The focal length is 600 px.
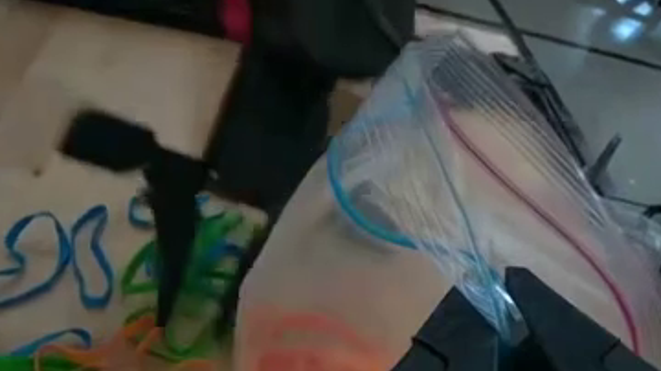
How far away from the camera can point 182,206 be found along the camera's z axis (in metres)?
0.32

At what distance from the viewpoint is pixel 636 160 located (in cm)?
223.9

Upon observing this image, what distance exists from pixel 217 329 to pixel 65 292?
0.299 feet

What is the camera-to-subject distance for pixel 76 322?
1.224ft

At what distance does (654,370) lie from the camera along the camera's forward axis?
2.39 inches

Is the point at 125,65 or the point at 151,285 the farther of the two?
the point at 125,65

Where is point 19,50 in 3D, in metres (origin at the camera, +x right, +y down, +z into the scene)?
(-0.261, -0.115, 0.561)

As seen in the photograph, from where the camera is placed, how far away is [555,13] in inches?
128.62

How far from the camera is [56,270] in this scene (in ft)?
1.30

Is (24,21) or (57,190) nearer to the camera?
(57,190)

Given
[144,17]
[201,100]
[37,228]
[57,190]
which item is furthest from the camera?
[144,17]

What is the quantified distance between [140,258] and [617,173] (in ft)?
6.88

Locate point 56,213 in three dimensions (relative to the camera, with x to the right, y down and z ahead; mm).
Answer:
(-179, 19, 432)

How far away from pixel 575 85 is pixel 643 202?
84.0 centimetres

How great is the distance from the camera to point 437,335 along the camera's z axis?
0.07 metres

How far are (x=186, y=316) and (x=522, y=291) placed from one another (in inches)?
13.04

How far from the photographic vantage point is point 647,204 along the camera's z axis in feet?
6.51

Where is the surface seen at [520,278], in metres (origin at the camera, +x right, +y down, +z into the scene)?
(0.030, 0.015, 0.092)

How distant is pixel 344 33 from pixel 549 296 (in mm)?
203

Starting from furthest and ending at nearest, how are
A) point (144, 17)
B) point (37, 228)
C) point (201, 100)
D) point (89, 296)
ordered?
1. point (144, 17)
2. point (201, 100)
3. point (37, 228)
4. point (89, 296)

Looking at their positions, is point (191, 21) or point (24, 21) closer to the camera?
point (24, 21)

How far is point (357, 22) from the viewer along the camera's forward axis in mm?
270
